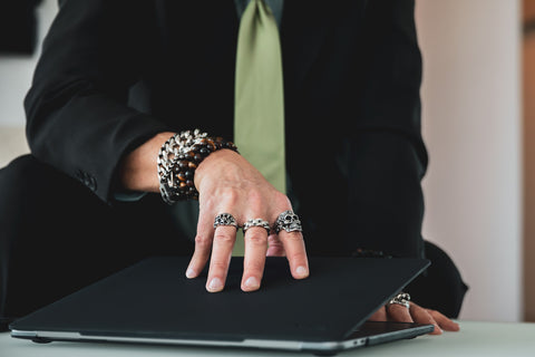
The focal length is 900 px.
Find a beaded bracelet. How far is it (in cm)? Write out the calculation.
Location: (185, 163)
Edge pixels: (162, 198), (205, 133)
Apparent span = √((205 − 162)² + (198 − 133)²) = 78 px
Real span ≈ 8.0 cm
Distance = focal length × real span / apparent span = 900 × 8.0 / 78 = 92.3 cm
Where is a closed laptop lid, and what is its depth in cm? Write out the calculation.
Location: (227, 310)
Edge pixels: (10, 327), (428, 263)
Apparent span = √((428 − 10)² + (327 − 263)²) = 423 px
Real span ≈ 34.7 cm
Distance = focal length × real span / apparent span = 900 × 34.7 / 423 = 73.8 cm
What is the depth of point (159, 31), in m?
1.24
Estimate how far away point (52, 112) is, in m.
1.07
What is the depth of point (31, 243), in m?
1.02
